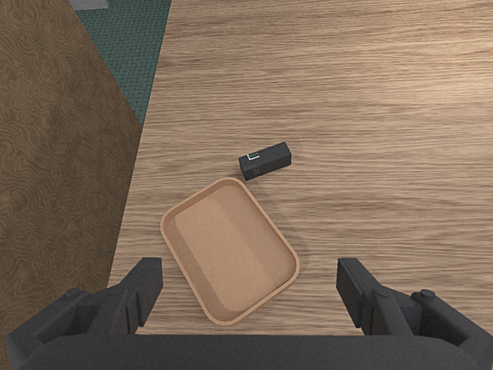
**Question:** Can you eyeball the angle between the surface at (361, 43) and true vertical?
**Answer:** 90 degrees.

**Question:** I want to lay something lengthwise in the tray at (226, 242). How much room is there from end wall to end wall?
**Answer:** 6.9 inches.

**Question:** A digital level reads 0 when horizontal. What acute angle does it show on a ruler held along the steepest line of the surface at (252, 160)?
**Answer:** 0 degrees.

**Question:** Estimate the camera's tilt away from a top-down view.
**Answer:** 29 degrees.

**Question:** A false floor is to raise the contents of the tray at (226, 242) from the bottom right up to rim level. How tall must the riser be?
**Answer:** 0.8 inches.

